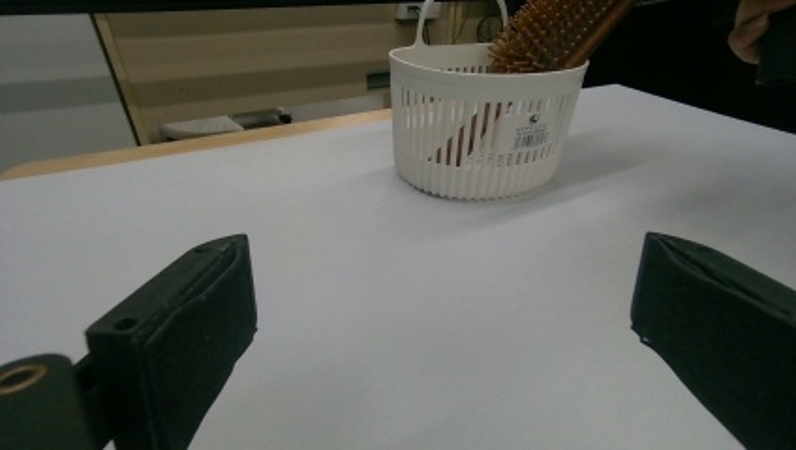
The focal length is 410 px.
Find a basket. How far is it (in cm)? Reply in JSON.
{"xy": [483, 132], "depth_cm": 29.5}
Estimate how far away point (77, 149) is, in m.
1.191
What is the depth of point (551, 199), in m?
0.337
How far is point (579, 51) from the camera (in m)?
0.317
